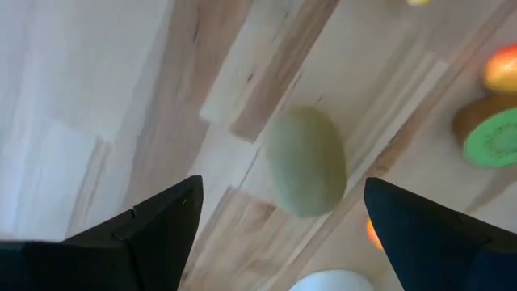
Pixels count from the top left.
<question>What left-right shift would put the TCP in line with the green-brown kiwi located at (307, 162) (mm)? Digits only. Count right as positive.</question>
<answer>17</answer>
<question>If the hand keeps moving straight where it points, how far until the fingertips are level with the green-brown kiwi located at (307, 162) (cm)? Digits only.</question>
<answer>4.3</answer>
